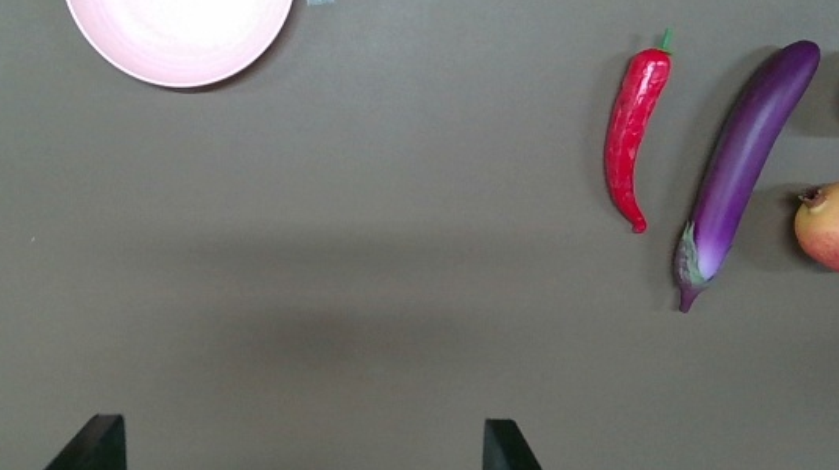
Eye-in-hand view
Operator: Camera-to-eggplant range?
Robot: Its depth is about 0.49m.
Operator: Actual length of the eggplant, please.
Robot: Around 0.22m long.
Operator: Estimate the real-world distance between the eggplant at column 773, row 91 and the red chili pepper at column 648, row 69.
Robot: Estimated: 0.10m.
